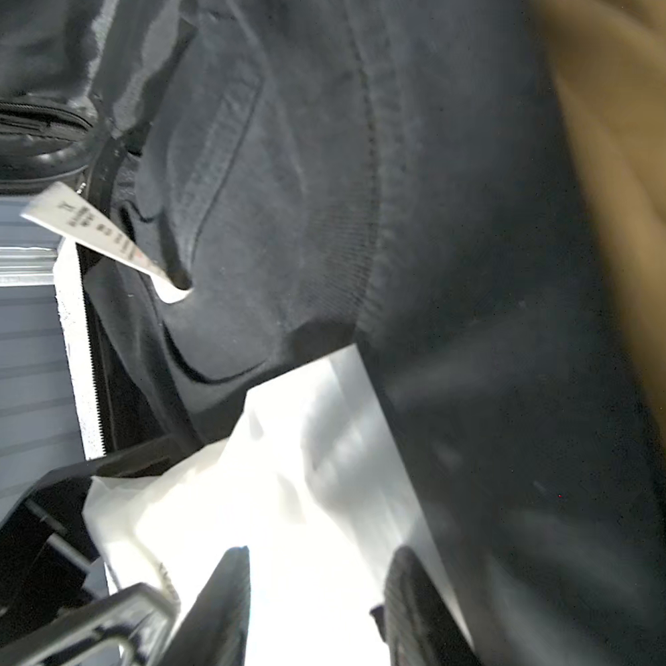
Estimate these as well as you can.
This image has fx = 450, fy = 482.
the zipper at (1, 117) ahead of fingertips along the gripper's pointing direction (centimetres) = 21.3
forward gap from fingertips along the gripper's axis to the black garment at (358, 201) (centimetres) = 2.5
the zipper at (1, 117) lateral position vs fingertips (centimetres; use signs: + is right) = -17.5
